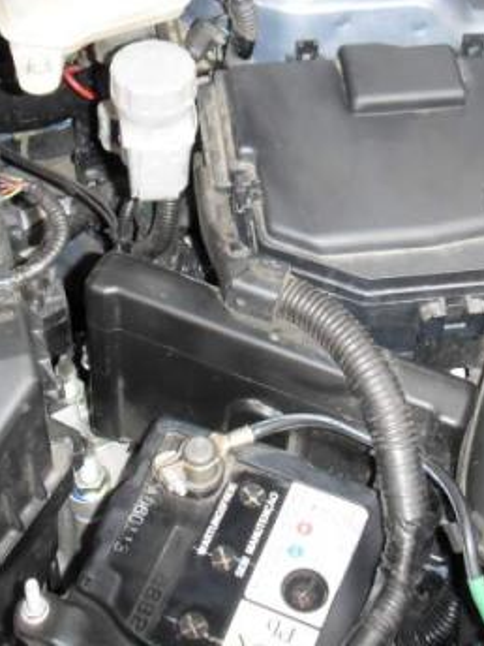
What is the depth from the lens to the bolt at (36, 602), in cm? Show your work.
Edges: (33, 578), (33, 626)
Physical span parallel to the image plane ≈ 2.4 cm
Apparent span = 626 − 578 = 48 px
Focal length ≈ 1320 px
Distance = focal length × physical span ÷ apparent span = 1320 × 2.4 ÷ 48 = 66.0 cm
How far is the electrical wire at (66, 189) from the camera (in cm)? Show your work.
Edges: (0, 144), (120, 238)
Physical span parallel to the image plane ≈ 10.0 cm
Apparent span = √((120 − 0)² + (238 − 144)²) = 152 px
Distance = focal length × physical span ÷ apparent span = 1320 × 10.0 ÷ 152 = 86.8 cm
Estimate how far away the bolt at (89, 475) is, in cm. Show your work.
Edges: (92, 445), (92, 499)
Physical span parallel to the image plane ≈ 3.2 cm
Apparent span = 499 − 445 = 54 px
Distance = focal length × physical span ÷ apparent span = 1320 × 3.2 ÷ 54 = 78.2 cm
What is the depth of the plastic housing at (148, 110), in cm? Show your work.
Edges: (153, 38), (153, 202)
Physical span parallel to the image plane ≈ 10.0 cm
Apparent span = 202 − 38 = 164 px
Distance = focal length × physical span ÷ apparent span = 1320 × 10.0 ÷ 164 = 80.5 cm
